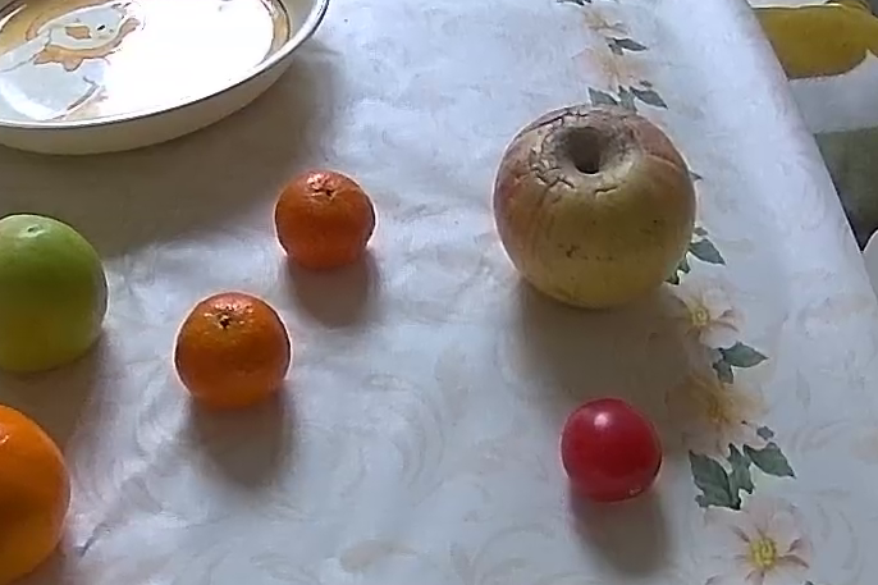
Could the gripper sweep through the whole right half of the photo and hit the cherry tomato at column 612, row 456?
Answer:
Yes
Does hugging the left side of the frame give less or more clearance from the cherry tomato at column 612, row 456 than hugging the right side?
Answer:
More
